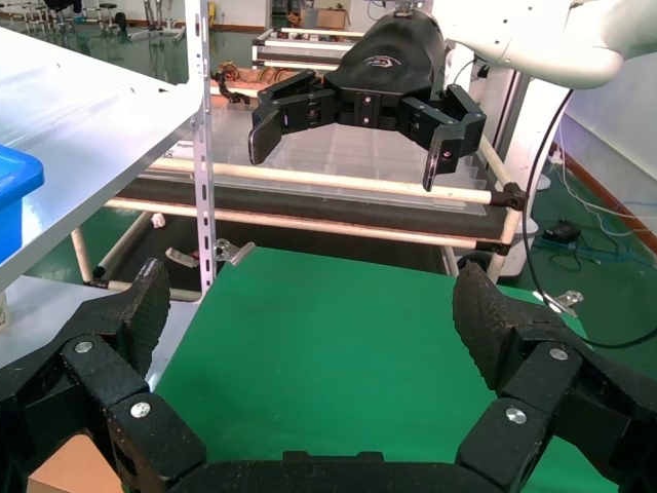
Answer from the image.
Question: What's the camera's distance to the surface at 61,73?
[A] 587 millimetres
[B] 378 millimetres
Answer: [A] 587 millimetres

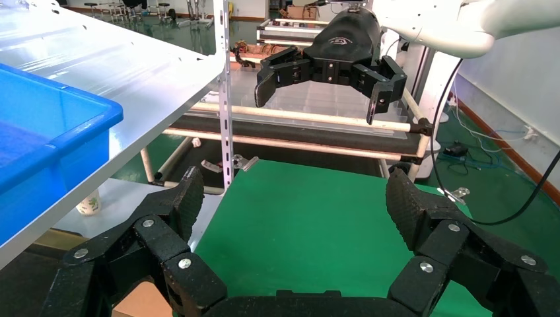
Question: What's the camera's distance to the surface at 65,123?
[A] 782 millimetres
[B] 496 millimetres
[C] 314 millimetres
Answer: [C] 314 millimetres

